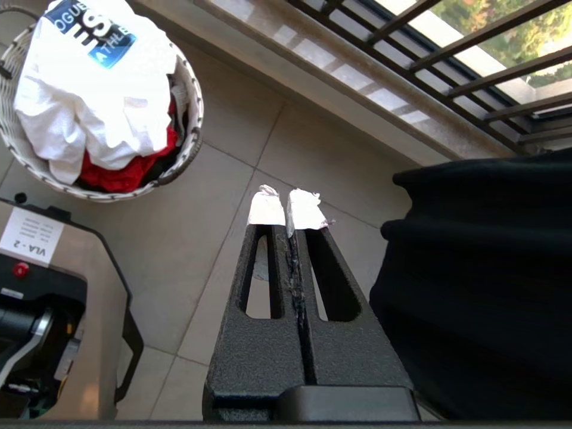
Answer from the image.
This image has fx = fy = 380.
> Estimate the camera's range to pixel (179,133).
Roughly 30.4 inches.
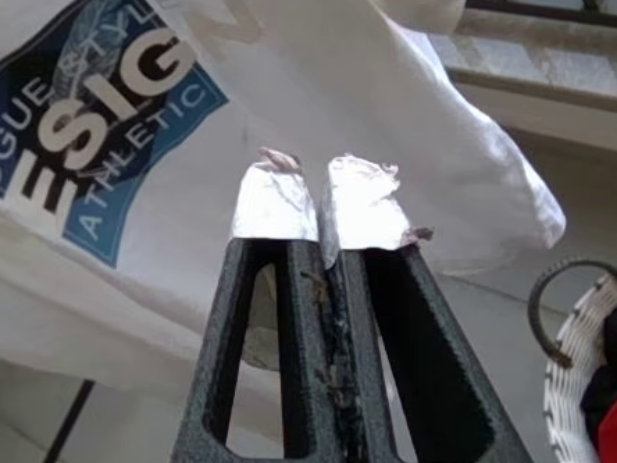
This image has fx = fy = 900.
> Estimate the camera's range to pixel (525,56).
Roughly 49.8 inches.
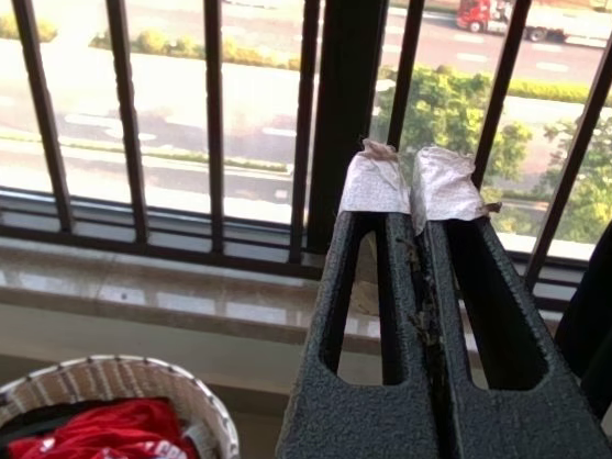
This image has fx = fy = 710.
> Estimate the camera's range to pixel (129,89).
Roughly 41.9 inches.
